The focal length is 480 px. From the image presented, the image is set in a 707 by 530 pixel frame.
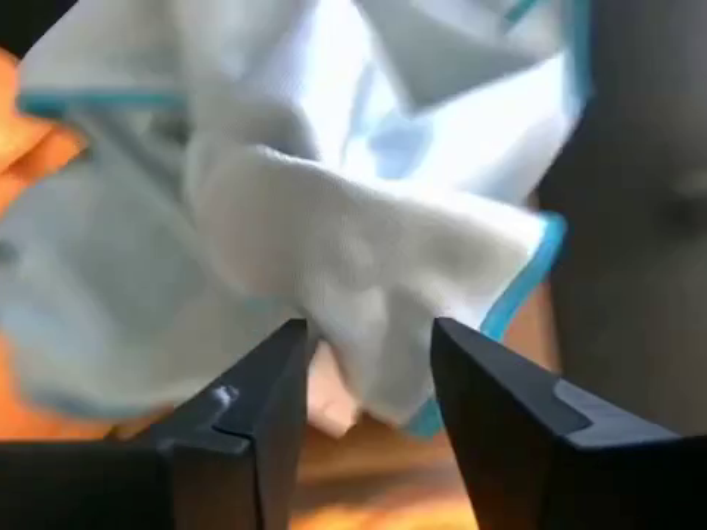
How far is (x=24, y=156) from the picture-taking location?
25.0 cm

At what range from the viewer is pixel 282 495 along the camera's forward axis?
0.246ft

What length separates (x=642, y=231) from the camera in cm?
29.8

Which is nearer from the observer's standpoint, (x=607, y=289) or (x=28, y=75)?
(x=28, y=75)

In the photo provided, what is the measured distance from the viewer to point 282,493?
7.5 centimetres

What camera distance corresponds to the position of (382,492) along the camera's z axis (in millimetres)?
210

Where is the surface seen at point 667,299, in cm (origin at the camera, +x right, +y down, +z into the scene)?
(19.1, 2.1, 29.7)

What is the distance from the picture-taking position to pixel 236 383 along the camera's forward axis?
0.236ft

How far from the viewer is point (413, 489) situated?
8.31 inches

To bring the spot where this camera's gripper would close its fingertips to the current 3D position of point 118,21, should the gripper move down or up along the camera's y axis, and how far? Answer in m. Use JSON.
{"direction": "up", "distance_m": 0.098}

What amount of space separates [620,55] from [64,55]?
1.015 feet

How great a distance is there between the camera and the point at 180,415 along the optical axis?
0.063 meters

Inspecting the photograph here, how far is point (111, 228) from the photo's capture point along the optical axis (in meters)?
0.172

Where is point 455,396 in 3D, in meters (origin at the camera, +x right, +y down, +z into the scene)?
(0.019, 0.025, 0.092)

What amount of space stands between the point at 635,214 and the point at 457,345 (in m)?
0.262

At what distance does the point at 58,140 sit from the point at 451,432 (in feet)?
0.854

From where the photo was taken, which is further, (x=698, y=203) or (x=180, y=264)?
(x=698, y=203)

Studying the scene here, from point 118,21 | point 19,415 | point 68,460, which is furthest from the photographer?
point 19,415

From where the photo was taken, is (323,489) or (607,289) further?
(607,289)

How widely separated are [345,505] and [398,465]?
2.9cm

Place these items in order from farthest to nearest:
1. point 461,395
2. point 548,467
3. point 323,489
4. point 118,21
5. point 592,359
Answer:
point 592,359, point 323,489, point 118,21, point 461,395, point 548,467

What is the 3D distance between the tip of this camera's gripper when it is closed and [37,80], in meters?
0.147

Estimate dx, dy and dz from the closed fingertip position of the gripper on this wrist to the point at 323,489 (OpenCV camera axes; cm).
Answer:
(-2.0, 8.0, 10.0)

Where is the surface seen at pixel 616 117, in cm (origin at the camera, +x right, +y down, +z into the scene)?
(16.3, -9.2, 30.2)

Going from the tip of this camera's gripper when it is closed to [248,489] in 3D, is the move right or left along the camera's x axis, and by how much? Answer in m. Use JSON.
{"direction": "left", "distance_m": 0.019}

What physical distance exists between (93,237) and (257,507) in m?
0.148

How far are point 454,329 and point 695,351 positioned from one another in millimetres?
274
